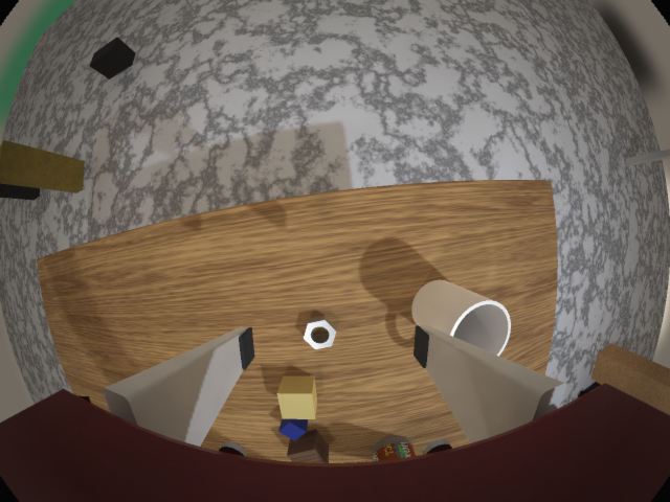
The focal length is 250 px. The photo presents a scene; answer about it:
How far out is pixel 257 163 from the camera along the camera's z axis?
1.002 meters

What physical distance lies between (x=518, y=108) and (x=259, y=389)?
1.662 meters

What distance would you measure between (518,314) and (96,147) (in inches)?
80.07

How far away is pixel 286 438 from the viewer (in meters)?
0.289

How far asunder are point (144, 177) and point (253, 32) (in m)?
0.972

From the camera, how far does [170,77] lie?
3.149 feet

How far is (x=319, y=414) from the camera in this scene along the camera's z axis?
0.938 ft

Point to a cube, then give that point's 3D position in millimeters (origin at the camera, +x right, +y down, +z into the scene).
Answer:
(293,428), at (-52, 225, 260)

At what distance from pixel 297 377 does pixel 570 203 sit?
5.571 feet

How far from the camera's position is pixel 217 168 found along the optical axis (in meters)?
1.001

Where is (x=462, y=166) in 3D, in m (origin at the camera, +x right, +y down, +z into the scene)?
(0.585, -0.388, 1.009)

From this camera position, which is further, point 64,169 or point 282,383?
point 64,169

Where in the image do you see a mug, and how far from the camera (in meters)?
(453, 305), 0.194 meters

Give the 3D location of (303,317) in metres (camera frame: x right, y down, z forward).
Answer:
(-0.036, 0.076, 0.277)

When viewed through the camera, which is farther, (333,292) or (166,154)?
(166,154)

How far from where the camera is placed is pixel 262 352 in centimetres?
28.0

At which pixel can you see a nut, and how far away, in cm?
[317, 340], 26.9 cm

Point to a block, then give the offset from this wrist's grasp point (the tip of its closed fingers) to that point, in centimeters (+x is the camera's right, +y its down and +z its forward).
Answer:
(297,397), offset (-4.1, 11.3, 11.7)

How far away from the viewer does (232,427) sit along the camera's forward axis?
28.8cm

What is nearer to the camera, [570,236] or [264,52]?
[264,52]

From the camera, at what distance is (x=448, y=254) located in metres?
0.274
